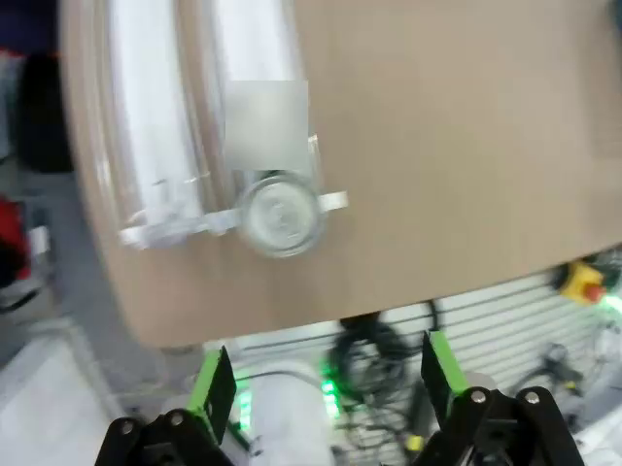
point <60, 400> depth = 1118 millimetres.
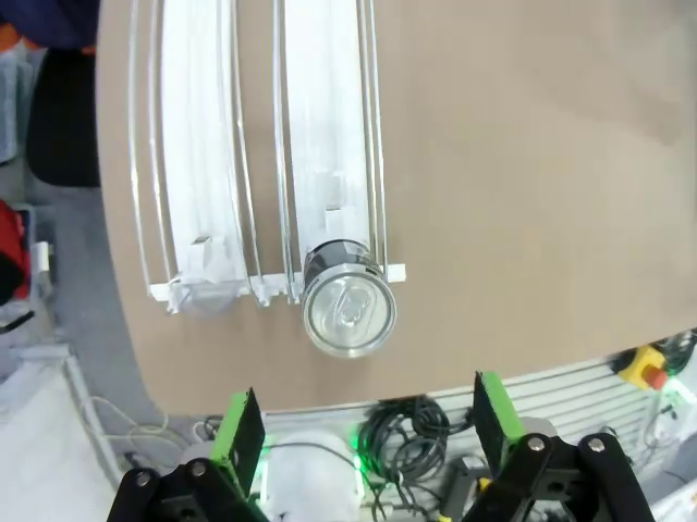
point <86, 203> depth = 1152 millimetres.
